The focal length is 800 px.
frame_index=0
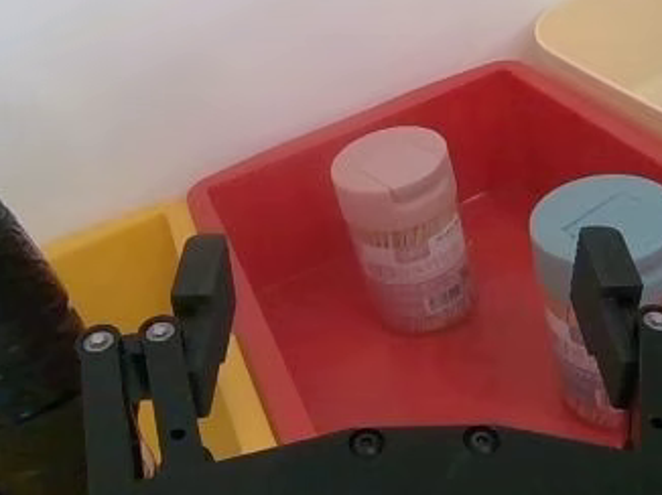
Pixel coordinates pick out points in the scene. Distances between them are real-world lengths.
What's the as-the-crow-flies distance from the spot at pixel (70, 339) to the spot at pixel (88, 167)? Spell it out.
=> one hundred eighty-seven millimetres
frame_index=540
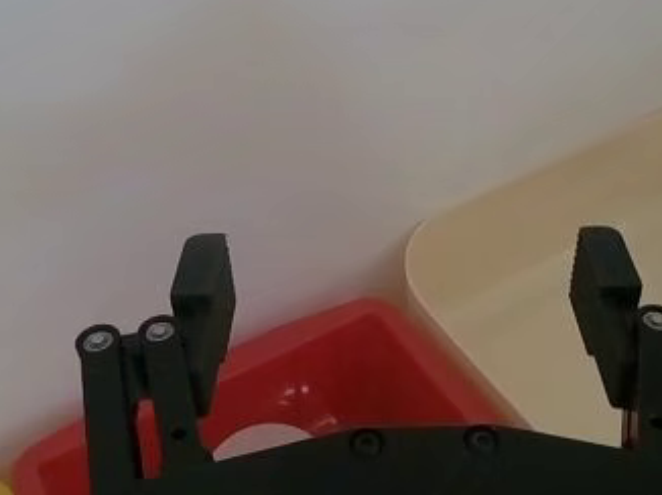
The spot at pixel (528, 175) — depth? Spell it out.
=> four hundred sixty-seven millimetres
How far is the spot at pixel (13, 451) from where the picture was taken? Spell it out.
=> three hundred fifty-one millimetres
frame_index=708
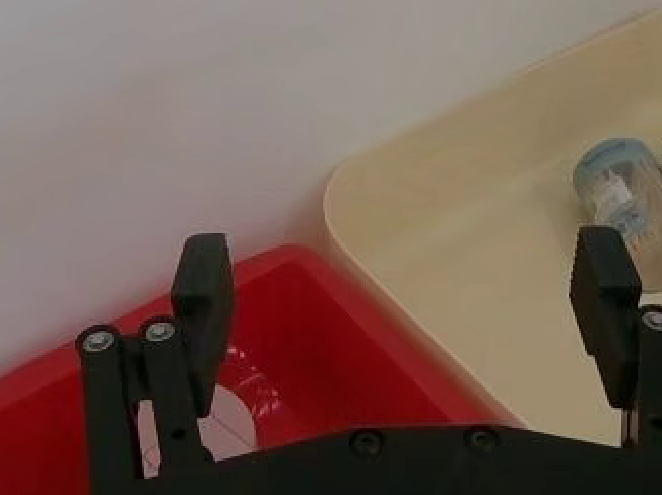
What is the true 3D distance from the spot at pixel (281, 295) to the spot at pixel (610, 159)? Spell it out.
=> two hundred fifty-five millimetres
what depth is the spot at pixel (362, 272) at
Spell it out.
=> three hundred fifty-nine millimetres
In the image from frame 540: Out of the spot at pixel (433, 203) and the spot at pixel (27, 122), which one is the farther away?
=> the spot at pixel (433, 203)
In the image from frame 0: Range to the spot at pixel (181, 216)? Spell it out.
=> three hundred seventy-four millimetres
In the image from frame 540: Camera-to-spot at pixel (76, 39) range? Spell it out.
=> two hundred sixty millimetres
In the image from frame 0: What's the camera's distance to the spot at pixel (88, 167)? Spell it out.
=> three hundred eighty-three millimetres
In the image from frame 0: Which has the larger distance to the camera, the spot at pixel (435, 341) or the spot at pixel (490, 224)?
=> the spot at pixel (490, 224)
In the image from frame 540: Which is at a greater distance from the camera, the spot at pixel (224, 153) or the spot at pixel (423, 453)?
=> the spot at pixel (224, 153)
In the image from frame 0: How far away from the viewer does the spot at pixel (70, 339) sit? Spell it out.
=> two hundred thirteen millimetres
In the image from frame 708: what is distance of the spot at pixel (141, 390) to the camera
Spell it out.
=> one hundred fifty-two millimetres
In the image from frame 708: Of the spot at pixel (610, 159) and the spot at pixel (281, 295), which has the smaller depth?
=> the spot at pixel (281, 295)
